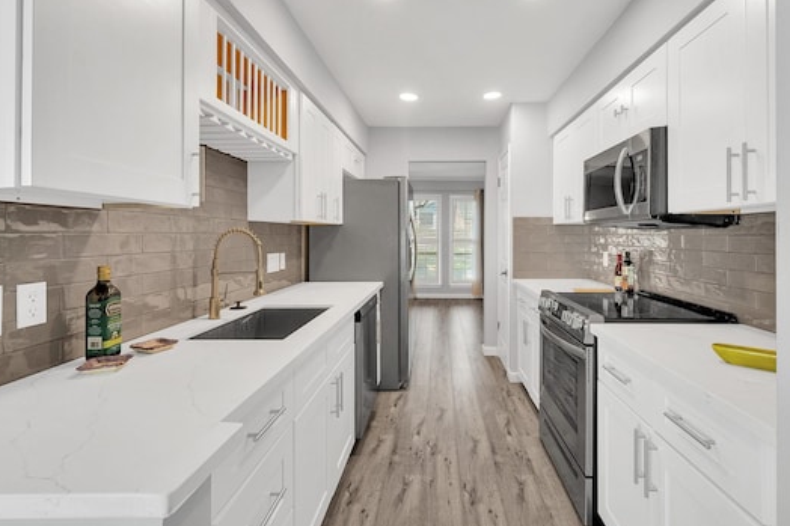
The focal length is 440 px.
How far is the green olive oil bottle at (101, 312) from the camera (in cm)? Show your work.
Endpoints: (103, 265), (102, 357)
Actual size: about 26.3 cm
Apparent size = sqrt((103 - 102)^2 + (357 - 265)^2) = 92 px
Distance from the camera = focal length * actual size / apparent size = 440 * 26.3 / 92 = 125.8 cm
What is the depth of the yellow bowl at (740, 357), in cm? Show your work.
Endpoints: (713, 351), (777, 360)
Actual size: about 18.7 cm
Apparent size = sqrt((777 - 713)^2 + (360 - 351)^2) = 65 px
Distance from the camera = focal length * actual size / apparent size = 440 * 18.7 / 65 = 126.6 cm
